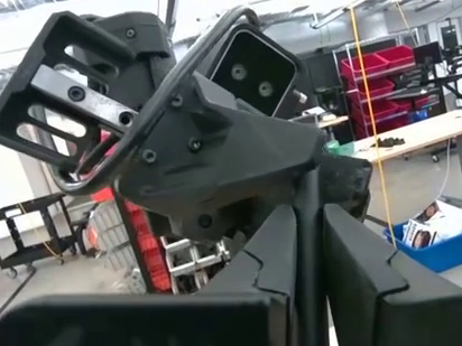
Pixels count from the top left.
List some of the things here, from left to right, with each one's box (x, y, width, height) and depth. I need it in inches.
- red plastic crate: [341, 53, 48, 29], 194.7 in
- red plastic crate: [349, 77, 47, 24], 196.3 in
- red storage bin rack: [376, 45, 39, 24], 191.6 in
- black monitor: [413, 41, 30, 24], 169.7 in

